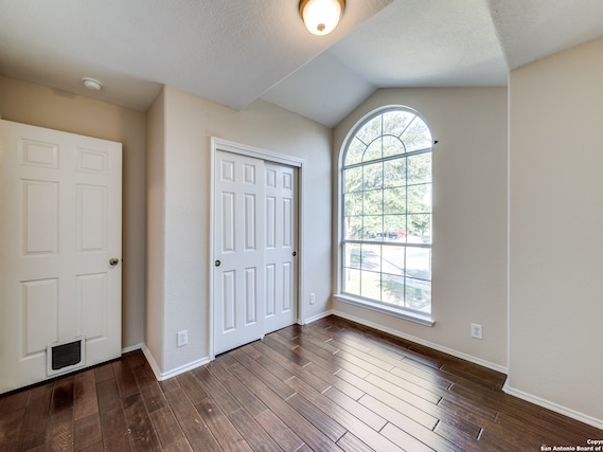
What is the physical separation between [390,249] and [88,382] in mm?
2984

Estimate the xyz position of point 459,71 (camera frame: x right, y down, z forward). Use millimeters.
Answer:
(1299, -1277, 2128)

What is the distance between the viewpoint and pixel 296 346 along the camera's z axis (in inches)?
98.6

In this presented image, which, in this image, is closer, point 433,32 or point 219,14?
point 219,14

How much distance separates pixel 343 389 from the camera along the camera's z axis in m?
1.88

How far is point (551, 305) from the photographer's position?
1.71m

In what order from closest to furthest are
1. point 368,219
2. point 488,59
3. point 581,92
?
point 581,92
point 488,59
point 368,219

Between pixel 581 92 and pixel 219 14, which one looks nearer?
pixel 219 14

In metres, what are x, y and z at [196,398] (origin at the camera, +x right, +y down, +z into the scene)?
(-0.74, 1.21, 1.75)

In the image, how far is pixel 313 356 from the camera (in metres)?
2.33

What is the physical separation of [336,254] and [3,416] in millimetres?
3106

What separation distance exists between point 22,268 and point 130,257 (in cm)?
71

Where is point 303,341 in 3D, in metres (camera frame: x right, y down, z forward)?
(0.02, 1.20, 2.62)

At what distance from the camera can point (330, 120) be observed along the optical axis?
3234 mm

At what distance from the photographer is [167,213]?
198cm

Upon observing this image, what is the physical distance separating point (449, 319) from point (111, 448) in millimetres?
2689

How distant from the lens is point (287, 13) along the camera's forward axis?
1315 mm

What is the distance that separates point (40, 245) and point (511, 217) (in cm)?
350

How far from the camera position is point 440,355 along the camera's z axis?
2.40 metres

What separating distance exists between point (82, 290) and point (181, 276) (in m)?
0.83

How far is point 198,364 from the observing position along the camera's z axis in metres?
2.13

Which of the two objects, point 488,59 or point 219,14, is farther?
point 488,59

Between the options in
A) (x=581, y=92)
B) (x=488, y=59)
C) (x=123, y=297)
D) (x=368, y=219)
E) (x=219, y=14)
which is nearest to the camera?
(x=219, y=14)
